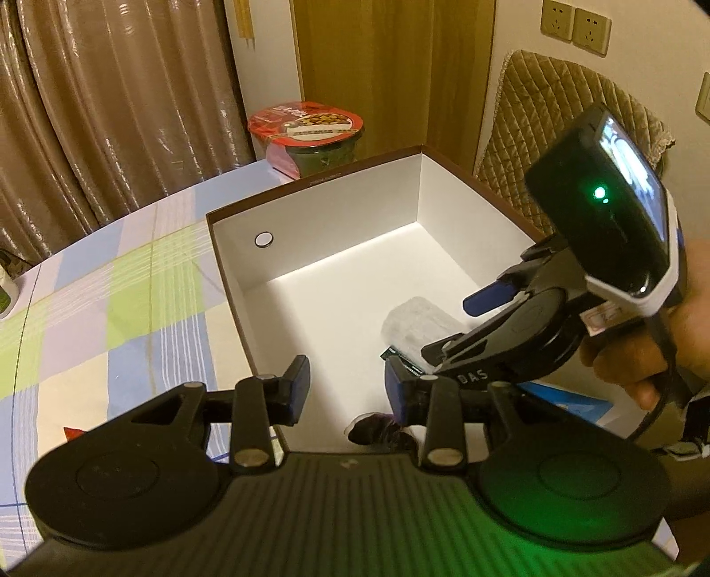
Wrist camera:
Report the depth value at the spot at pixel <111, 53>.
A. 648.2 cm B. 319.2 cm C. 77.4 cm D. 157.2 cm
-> C. 77.4 cm
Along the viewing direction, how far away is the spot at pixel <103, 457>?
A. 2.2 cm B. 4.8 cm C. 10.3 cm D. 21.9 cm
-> B. 4.8 cm
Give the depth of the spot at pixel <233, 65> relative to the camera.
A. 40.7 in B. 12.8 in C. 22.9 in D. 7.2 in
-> A. 40.7 in
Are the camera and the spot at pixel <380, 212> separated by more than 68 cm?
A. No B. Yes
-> A. No
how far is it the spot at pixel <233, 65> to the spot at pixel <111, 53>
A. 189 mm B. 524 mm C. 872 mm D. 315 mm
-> B. 524 mm
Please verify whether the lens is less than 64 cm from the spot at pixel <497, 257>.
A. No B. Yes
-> B. Yes
